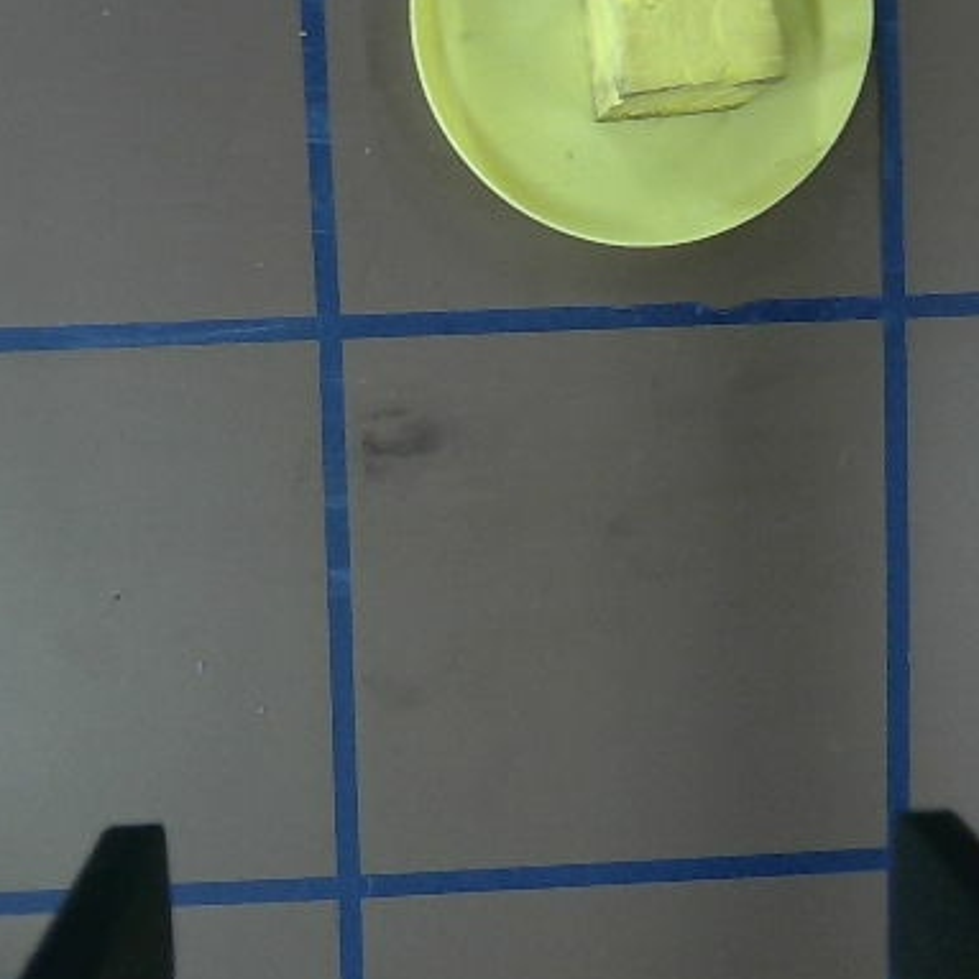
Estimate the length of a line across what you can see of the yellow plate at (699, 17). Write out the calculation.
Actual span ≈ 18.4 cm
Edge pixels: (412, 17), (872, 17)
Span in pixels = 872 − 412 = 460 px
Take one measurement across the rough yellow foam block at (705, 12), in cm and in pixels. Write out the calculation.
Actual span ≈ 6.8 cm
Edge pixels: (590, 26), (773, 4)
Span in pixels = √((773 − 590)² + (26 − 4)²) = 184 px
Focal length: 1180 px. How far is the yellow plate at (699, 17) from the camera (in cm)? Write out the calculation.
Depth = focal length × actual span / span in pixels = 1180 × 18.4 / 460 = 47.2 cm
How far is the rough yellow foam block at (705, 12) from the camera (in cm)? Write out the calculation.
Depth = focal length × actual span / span in pixels = 1180 × 6.8 / 184 = 43.6 cm
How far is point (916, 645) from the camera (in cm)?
50.8
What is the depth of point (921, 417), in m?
0.501
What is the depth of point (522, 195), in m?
0.471
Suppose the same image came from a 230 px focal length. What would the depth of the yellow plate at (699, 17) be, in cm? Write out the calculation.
Depth = focal length × actual span / span in pixels = 230 × 18.4 / 460 = 9.2 cm
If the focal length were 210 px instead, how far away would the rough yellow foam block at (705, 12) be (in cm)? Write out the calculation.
Depth = focal length × actual span / span in pixels = 210 × 6.8 / 184 = 7.8 cm
